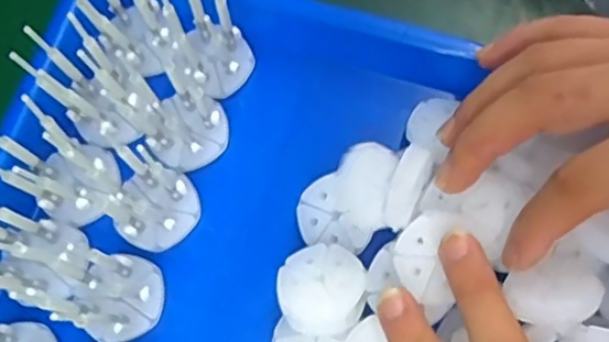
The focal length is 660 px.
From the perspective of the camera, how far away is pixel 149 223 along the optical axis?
0.32m

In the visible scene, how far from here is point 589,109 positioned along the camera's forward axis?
240mm

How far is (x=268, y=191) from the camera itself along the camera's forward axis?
13.67 inches

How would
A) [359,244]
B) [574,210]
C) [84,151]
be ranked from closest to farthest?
1. [574,210]
2. [359,244]
3. [84,151]

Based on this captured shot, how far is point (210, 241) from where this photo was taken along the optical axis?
34.1 cm

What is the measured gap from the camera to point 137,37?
343mm

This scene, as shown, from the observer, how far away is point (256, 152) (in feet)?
1.14

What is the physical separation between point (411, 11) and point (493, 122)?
0.426 feet

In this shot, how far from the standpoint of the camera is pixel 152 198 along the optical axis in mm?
320

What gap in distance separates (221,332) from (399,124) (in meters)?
0.14

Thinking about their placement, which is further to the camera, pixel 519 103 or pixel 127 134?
pixel 127 134

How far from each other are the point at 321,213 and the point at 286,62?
0.271ft

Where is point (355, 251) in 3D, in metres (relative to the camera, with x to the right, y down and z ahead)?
(0.023, 0.036, 0.298)

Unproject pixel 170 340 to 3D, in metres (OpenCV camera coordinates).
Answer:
(-0.063, 0.080, 0.322)

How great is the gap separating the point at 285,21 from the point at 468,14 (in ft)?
0.34

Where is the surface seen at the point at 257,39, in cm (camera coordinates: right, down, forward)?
(-2.4, -6.7, 33.6)

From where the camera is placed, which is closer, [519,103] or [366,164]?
[519,103]

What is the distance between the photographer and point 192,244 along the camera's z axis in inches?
13.35

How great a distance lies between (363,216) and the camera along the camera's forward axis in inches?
11.63

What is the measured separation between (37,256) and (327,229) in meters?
0.13

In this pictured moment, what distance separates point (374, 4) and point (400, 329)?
0.621 feet

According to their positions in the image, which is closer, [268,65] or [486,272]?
[486,272]

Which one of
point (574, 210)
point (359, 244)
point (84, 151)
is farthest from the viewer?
point (84, 151)
